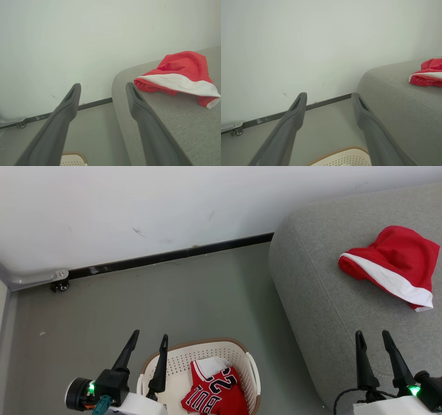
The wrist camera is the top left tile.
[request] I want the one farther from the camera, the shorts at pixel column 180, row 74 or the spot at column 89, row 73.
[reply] The spot at column 89, row 73.
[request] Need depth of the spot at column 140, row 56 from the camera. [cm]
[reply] 81.8 centimetres.
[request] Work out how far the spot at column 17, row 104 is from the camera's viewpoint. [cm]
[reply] 79.5 centimetres.
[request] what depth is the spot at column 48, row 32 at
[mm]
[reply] 659 millimetres.
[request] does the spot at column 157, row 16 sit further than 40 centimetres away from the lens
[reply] Yep.
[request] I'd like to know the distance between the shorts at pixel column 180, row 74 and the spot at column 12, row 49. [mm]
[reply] 875 millimetres.
